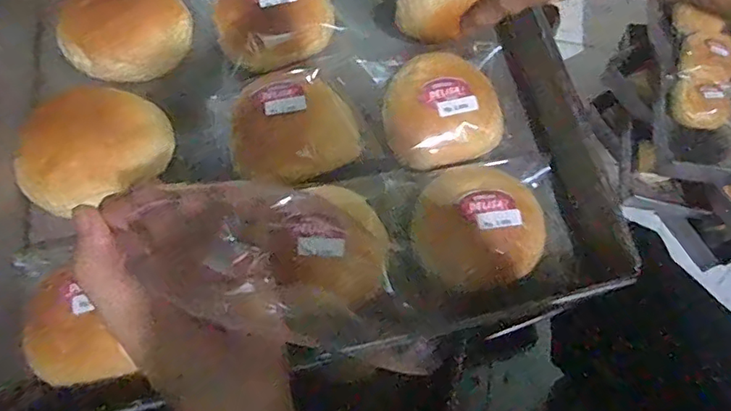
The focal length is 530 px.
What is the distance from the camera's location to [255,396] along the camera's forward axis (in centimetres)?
29.4

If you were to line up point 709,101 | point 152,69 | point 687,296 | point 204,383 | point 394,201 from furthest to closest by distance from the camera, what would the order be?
point 709,101 → point 687,296 → point 152,69 → point 394,201 → point 204,383

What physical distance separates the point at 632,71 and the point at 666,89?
7.7 centimetres

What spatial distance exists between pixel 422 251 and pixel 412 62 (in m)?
0.14

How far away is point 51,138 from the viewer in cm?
39.5

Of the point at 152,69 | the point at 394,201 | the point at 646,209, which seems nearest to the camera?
the point at 394,201

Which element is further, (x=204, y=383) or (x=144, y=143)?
(x=144, y=143)

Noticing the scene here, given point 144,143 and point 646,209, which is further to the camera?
point 646,209

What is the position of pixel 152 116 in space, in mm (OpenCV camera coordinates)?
(-158, -68, 420)

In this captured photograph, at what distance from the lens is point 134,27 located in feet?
1.40

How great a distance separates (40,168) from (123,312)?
0.20m

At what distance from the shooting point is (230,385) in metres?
0.29

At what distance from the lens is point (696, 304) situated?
0.52 m

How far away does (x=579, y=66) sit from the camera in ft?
3.75

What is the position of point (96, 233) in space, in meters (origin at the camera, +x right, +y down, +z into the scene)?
(-0.118, 0.012, 0.254)

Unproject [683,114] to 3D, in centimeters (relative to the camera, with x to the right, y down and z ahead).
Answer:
(53.8, -15.4, 83.8)

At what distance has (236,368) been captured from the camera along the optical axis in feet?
0.96

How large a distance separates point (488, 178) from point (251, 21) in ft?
0.73

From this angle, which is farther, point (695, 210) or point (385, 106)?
point (695, 210)

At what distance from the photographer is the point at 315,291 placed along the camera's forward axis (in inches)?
13.33

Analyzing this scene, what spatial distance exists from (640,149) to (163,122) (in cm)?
82.3

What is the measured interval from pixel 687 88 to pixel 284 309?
2.707 feet

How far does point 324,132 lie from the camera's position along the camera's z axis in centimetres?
39.4
